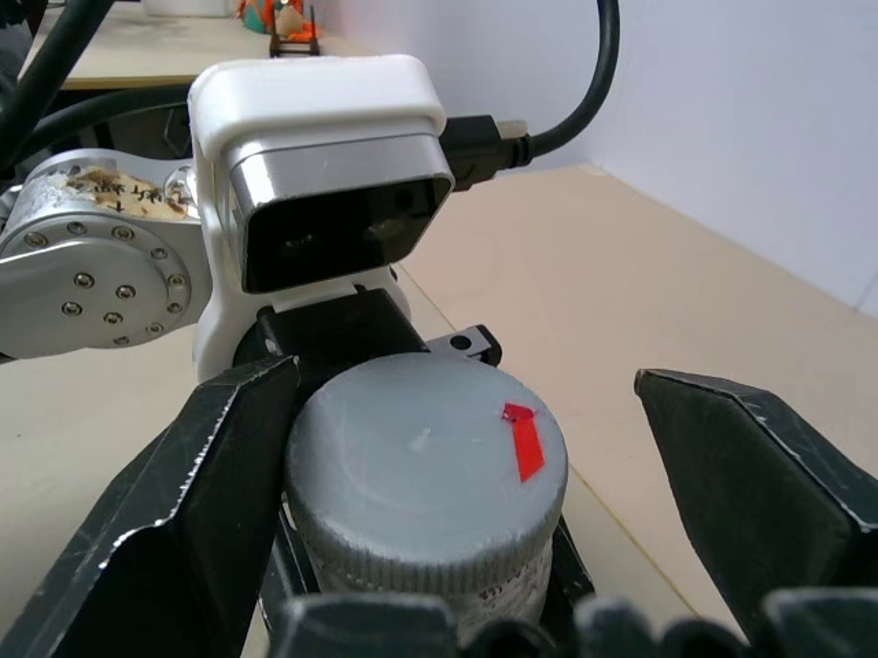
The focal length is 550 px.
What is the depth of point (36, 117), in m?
0.110
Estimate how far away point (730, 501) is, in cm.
7.5
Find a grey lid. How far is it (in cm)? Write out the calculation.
Location: (409, 496)
Endpoints: (288, 464), (565, 482)
Span in pixels = sqrt((565 - 288)**2 + (482 - 464)**2) = 278 px
Actual span ~ 4.5 cm
Depth = focal length * actual span / span in pixels = 550 * 4.5 / 278 = 8.9 cm
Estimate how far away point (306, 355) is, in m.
0.128
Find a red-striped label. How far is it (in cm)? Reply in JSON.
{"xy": [528, 451], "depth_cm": 9.0}
